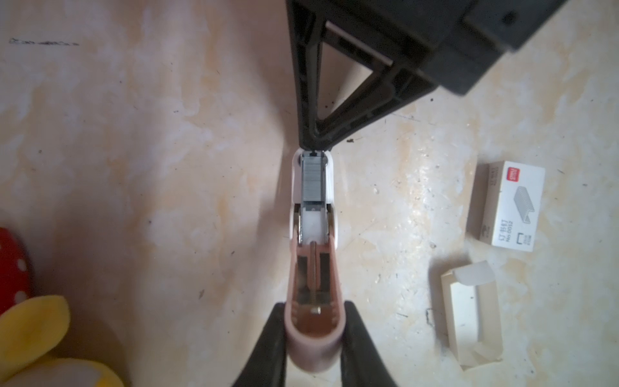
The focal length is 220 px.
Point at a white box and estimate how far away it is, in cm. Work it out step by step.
Location: (514, 179)
Edge pixels: (506, 247), (518, 163)
Apparent size = √((518 − 506)² + (247 − 163)²) = 85 px
Actual size ≈ 5.3 cm
Depth = focal length × actual size / apparent size = 220 × 5.3 / 85 = 13.7 cm
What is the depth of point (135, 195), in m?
0.147
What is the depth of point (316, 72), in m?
0.103
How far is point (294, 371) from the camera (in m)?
0.157
